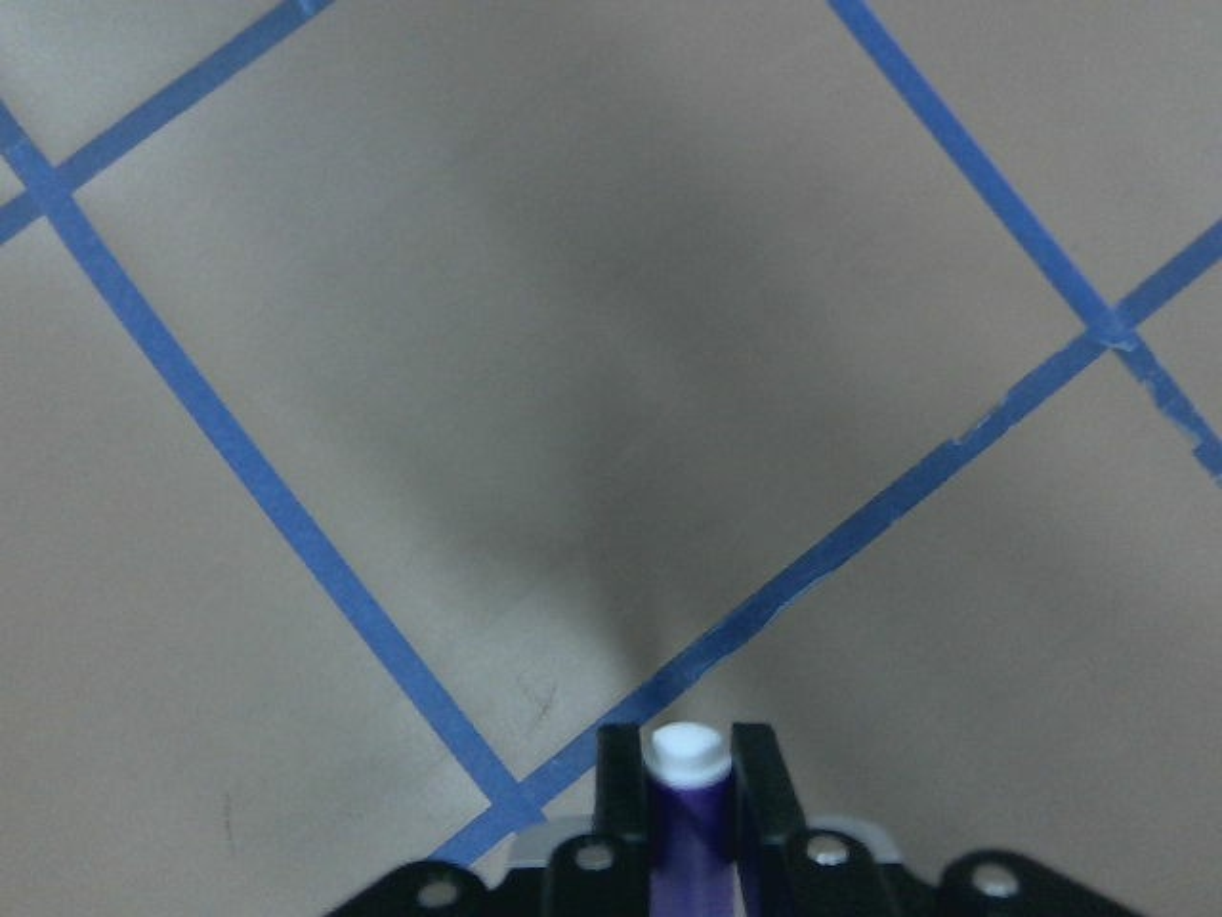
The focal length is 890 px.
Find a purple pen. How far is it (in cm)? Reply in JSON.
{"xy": [684, 753], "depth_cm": 14.3}
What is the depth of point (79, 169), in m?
0.276
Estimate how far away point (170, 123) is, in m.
0.277
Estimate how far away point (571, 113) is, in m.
0.282
